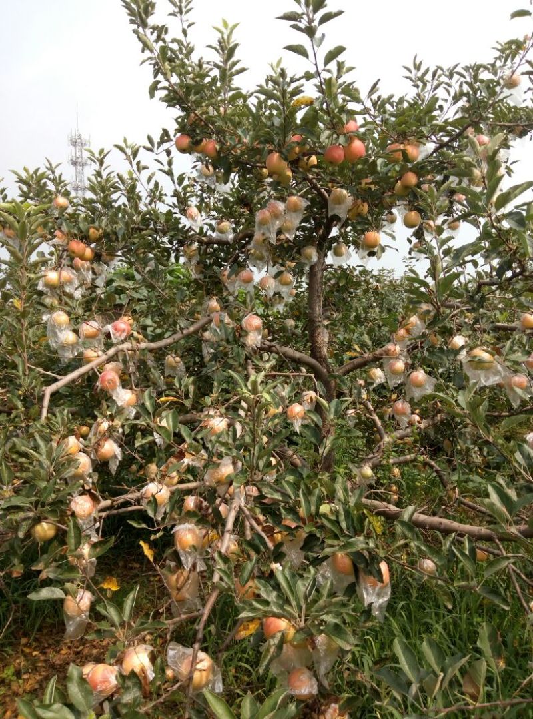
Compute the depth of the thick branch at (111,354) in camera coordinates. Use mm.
2211

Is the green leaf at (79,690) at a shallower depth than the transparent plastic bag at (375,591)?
yes

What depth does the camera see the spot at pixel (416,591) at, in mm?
2506

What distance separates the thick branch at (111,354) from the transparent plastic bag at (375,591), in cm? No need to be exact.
117

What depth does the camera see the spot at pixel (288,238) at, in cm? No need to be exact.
279

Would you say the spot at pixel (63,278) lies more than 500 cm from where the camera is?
no

